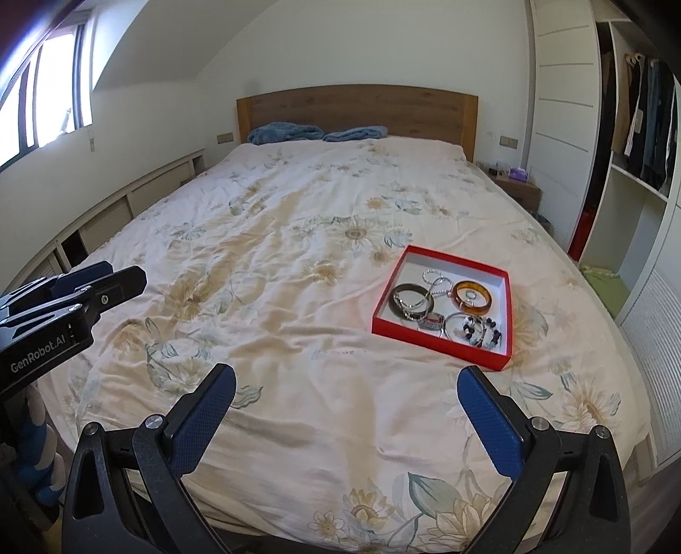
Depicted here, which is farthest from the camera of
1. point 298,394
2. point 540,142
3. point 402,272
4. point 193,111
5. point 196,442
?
point 193,111

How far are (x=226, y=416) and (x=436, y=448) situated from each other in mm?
237

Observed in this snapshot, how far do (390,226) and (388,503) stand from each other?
571 millimetres

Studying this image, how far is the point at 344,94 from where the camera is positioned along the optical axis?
1522 mm

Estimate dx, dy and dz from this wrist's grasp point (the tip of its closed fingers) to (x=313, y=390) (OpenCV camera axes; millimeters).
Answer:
(-41, 86, 174)

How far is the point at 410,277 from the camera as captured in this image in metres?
0.477

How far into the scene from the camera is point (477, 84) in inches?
52.18

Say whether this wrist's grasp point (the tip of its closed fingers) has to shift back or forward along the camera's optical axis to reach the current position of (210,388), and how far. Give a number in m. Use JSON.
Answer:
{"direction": "back", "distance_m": 0.046}

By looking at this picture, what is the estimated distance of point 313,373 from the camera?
0.325m

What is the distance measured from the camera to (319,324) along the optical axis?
39.8 centimetres

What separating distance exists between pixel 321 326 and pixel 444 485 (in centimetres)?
27.9

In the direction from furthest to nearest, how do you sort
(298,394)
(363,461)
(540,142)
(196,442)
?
(540,142)
(298,394)
(363,461)
(196,442)

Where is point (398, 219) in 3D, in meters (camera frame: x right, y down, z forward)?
(0.133, -0.183, 0.654)

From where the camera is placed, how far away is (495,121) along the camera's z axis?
1.494 meters

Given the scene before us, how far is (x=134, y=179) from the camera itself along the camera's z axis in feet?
4.078

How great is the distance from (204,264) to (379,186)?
648mm

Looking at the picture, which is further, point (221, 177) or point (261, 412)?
point (221, 177)

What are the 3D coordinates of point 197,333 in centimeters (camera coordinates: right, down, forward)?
(-24.2, 7.0, 37.5)

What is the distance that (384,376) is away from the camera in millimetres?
312

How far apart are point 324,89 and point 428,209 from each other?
60.08 inches

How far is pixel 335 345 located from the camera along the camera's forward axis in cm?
36.2

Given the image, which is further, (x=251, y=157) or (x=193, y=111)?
(x=193, y=111)

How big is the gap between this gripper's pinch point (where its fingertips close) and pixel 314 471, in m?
0.180

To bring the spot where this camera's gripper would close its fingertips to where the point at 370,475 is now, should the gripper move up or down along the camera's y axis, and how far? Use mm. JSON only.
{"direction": "down", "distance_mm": 150}

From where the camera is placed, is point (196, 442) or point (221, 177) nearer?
point (196, 442)

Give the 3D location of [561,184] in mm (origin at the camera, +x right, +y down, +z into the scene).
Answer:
(1416, -699, 1193)

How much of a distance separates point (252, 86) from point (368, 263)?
2.045 metres
